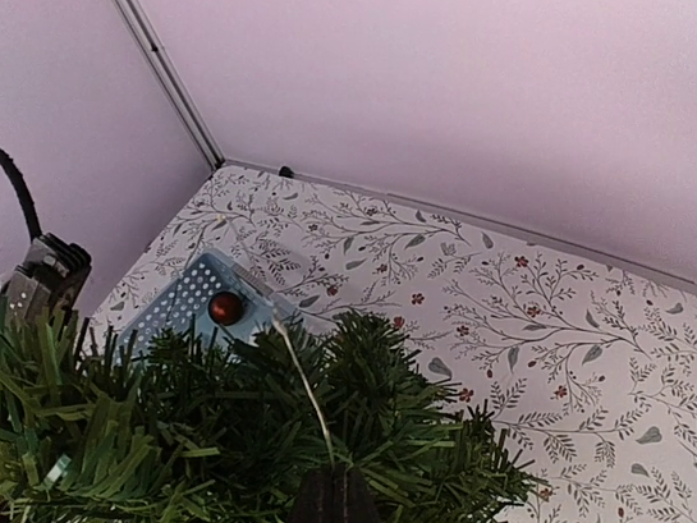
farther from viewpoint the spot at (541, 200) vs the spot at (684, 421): spot at (541, 200)
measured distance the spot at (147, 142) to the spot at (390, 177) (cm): 46.7
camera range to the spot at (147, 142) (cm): 75.2
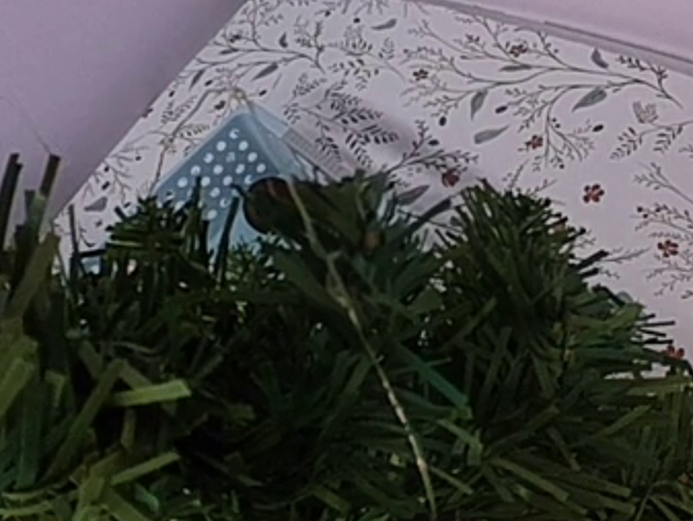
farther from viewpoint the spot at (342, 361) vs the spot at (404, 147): spot at (404, 147)
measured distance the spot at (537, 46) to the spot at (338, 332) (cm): 54.0
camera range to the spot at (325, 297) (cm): 12.9
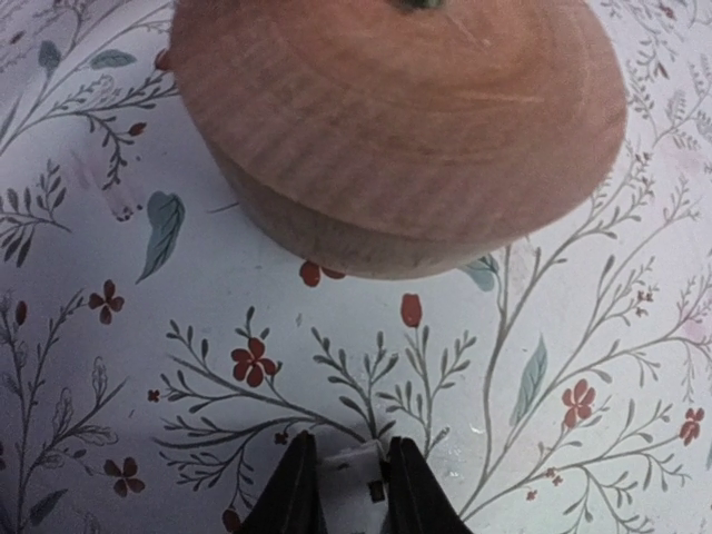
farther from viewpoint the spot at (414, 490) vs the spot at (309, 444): spot at (309, 444)
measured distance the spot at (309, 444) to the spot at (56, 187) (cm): 11.9
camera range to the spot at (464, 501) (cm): 9.6
